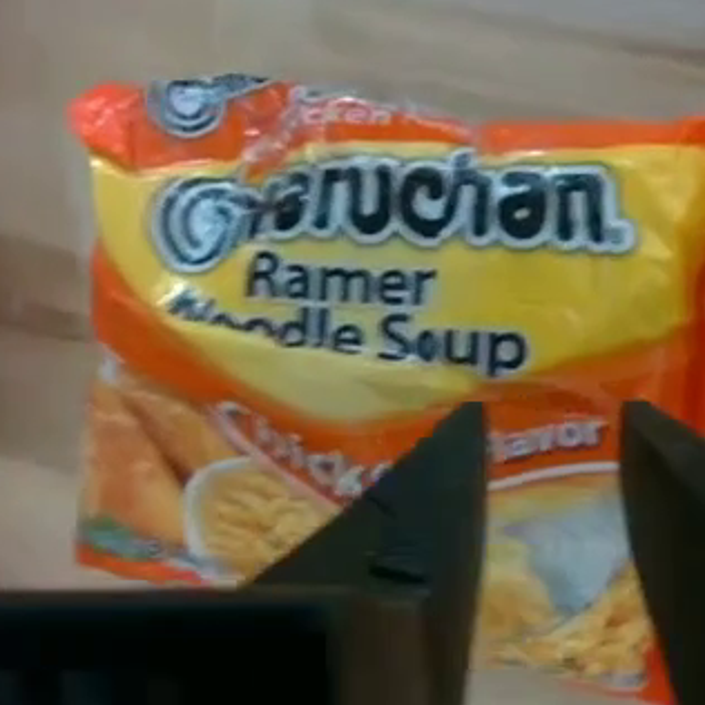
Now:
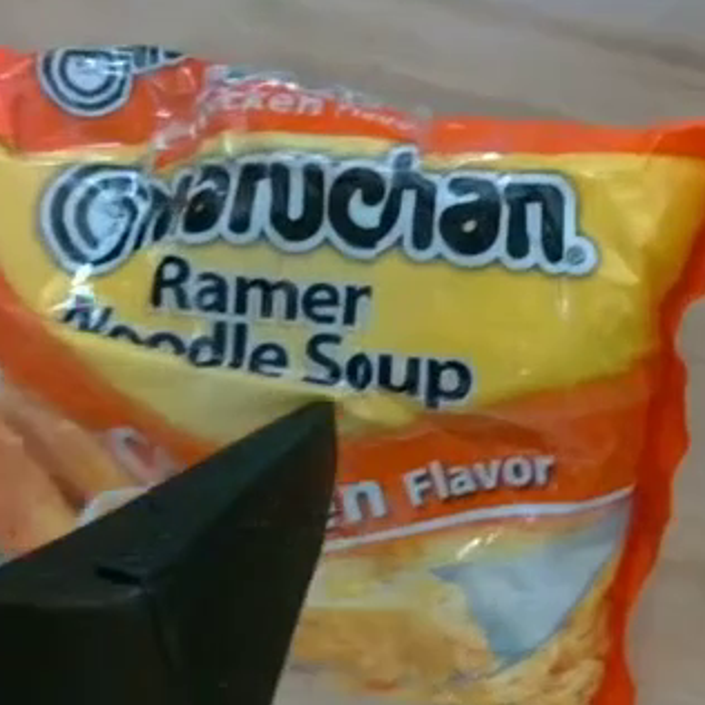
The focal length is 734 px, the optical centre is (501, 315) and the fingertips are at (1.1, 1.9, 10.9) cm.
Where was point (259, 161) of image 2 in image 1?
[337, 166]
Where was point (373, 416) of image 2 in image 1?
[440, 385]
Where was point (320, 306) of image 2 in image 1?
[391, 290]
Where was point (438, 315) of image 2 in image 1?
[495, 294]
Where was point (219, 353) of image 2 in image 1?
[305, 334]
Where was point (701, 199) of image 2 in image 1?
out of view
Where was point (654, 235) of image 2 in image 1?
[686, 215]
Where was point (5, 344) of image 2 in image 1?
[123, 336]
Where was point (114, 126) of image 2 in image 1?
[211, 144]
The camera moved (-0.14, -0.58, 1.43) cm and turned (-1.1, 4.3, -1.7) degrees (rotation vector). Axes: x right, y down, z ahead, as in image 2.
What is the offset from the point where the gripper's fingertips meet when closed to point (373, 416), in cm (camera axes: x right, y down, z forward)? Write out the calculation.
Match in image 1: (440, 385)
Lens distortion: small
Corrected for the turn = (440, 385) rotated by (1.1, -4.3, 1.7) degrees = (382, 369)
Disparity in y = 369 - 416 = -47 px
Pixels from centre = 369 - 315 = 54 px
Depth = (focal length · move down - pixels from centre · move ahead) / disparity = (734 · (-0.58) - 54 · 1.43) / (-47) = (-425.72 - 77.22) / (-47) = -502.94 / (-47) = 10.7 cm
Right of the camera = (x - centre x) · depth / focal length = (373 - 501) · 10.7 / 734 = -1.9 cm
Down from the camera = (y - centre y) · depth / focal length = (416 - 315) · 10.7 / 734 = 1.5 cm
From the fingertips = (right, down, depth) - fingertips = (-1.9, 1.5, 10.7) - (1.1, 1.9, 10.9) = (-3.0, -0.4, -0.2) cm
Between the fingers? maybe
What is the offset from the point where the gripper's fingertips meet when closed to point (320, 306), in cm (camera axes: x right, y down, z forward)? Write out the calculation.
Match in image 1: (391, 290)
Lens distortion: small
Corrected for the turn = (391, 290) rotated by (1.1, -4.3, 1.7) degrees = (335, 271)
Disparity in y = 271 - 306 = -35 px
Pixels from centre = 271 - 315 = -44 px
Depth = (focal length · move down - pixels from centre · move ahead) / disparity = (734 · (-0.58) - (-44) · 1.43) / (-35) = (-425.72 - (-62.92)) / (-35) = -362.8 / (-35) = 10.4 cm
Right of the camera = (x - centre x) · depth / focal length = (320 - 501) · 10.4 / 734 = -2.6 cm
Down from the camera = (y - centre y) · depth / focal length = (306 - 315) · 10.4 / 734 = -0.1 cm
From the fingertips = (right, down, depth) - fingertips = (-2.6, -0.1, 10.4) - (1.1, 1.9, 10.9) = (-3.7, -2.0, -0.5) cm
Between the fingers? no
